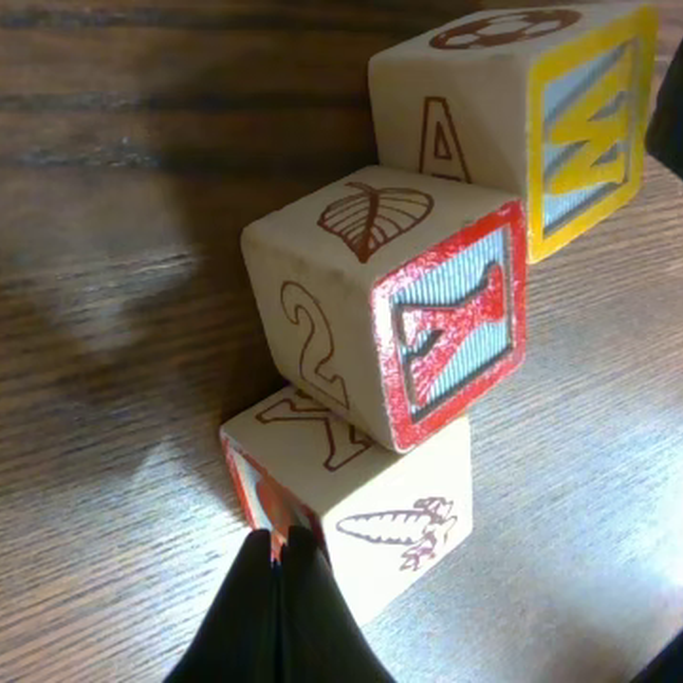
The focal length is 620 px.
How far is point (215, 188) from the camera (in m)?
0.092
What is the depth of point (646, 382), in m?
0.208
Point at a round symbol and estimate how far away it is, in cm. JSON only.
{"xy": [516, 27], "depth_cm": 9.2}
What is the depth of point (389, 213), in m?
0.090
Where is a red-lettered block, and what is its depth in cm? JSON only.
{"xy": [386, 262], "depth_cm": 7.9}
